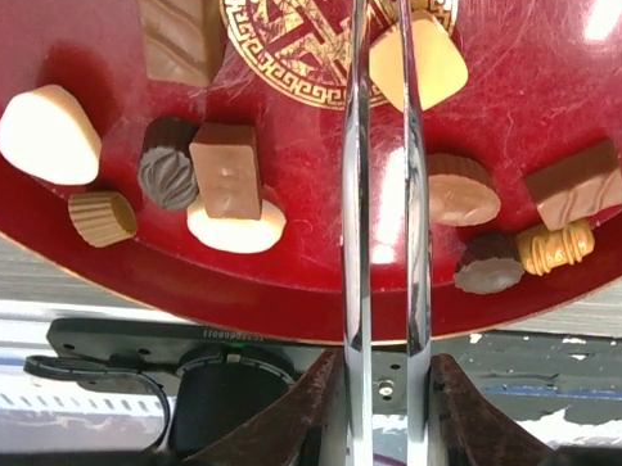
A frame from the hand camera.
Prompt: Hey, how wide's the tan chocolate seen at (x=224, y=143)?
Response: Approx. 23 mm

Prompt: Can you tell how far the tan chocolate seen at (x=224, y=143) is from the camera?
Response: Approx. 187 mm

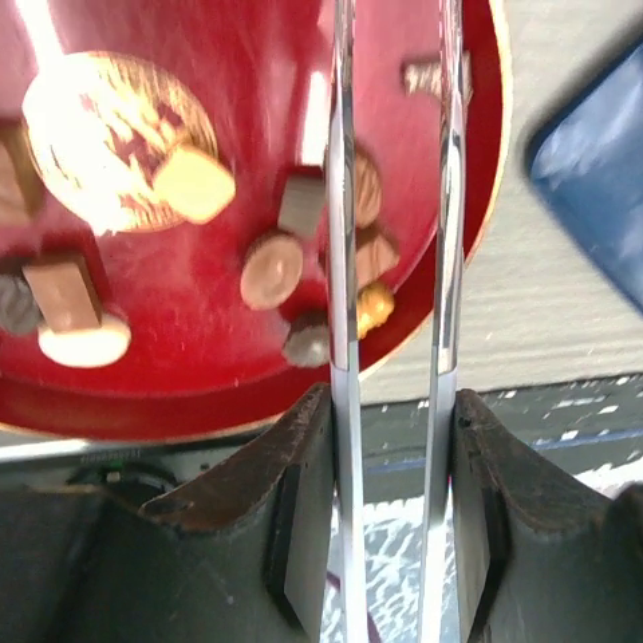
Prompt: Hey, how wide's the chocolate seen at (x=58, y=277)?
Response: Approx. 24 mm

Prompt: Can you tell how far the chocolate seen at (x=58, y=277) is from the camera?
Response: Approx. 240 mm

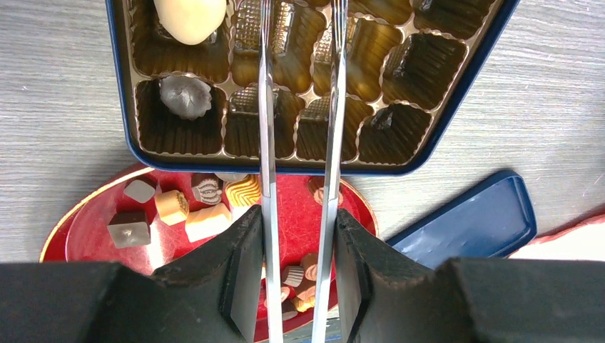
Prompt: Can you tell how far the blue tray seen at (x=481, y=226) is from the camera?
Response: Approx. 391 mm

